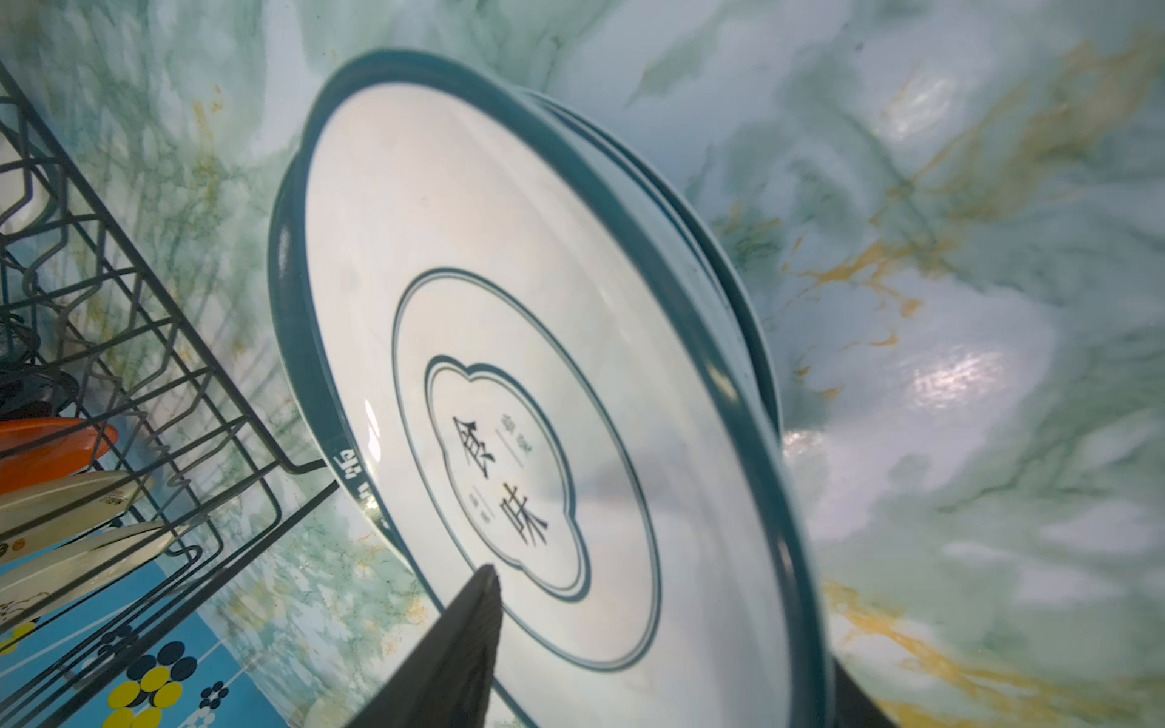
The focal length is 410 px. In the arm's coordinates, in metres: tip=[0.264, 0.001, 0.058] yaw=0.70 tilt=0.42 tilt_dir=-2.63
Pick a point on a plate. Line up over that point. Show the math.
Plate: at (540, 413)
Going straight down, the gripper lands at: (671, 458)
Offset right in the picture ≈ -0.023 m
Offset up in the picture ≈ 0.031 m
Picture right, in the arm's axes = (cos(yaw), sin(yaw)) = (cos(0.70), sin(0.70)) = (0.765, 0.644)
Picture up, in the arm's axes = (-sin(yaw), cos(yaw)) = (-0.644, 0.765)
Move = offset right × picture right + offset up × picture up = -0.023 × (0.765, 0.644) + 0.031 × (-0.644, 0.765) = (-0.038, 0.009) m
New position = tip + move = (0.264, 0.001) + (-0.038, 0.009) = (0.226, 0.010) m
Distance to move = √((-0.038)² + 0.009²) = 0.039 m
Lined up already (within 0.02 m)? 0.039 ≥ 0.02, so no
